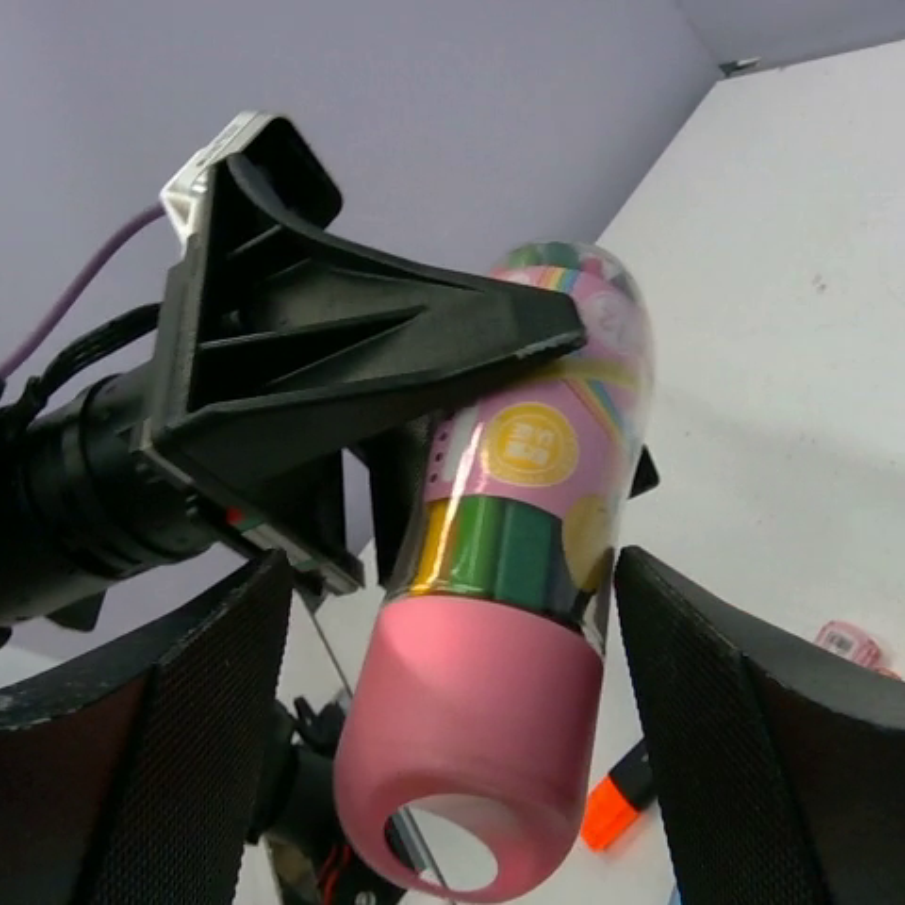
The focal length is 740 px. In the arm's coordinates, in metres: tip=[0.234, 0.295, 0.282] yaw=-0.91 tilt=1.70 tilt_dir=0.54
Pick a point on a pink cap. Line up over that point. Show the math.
Pink cap: at (472, 715)
Spot straight below the gripper: (452, 553)
Gap right in the picture ≈ 0.010 m
Gap up in the picture ≈ -0.044 m
Picture right, in the arm's axes = (cos(yaw), sin(yaw)) = (cos(-0.91), sin(-0.91)) = (0.614, -0.790)
Picture up, in the arm's axes = (-sin(yaw), cos(yaw)) = (0.790, 0.614)
Move = gap right × picture right + gap up × picture up = 0.010 × (0.614, -0.790) + (-0.044) × (0.790, 0.614) = (-0.029, -0.035) m
Goal = tip + move = (0.234, 0.295) + (-0.029, -0.035) = (0.205, 0.260) m
Length of the move = √((-0.029)² + (-0.035)²) = 0.045 m
Lined up before moving (within 0.02 m)? 0.045 ≥ 0.02, so no
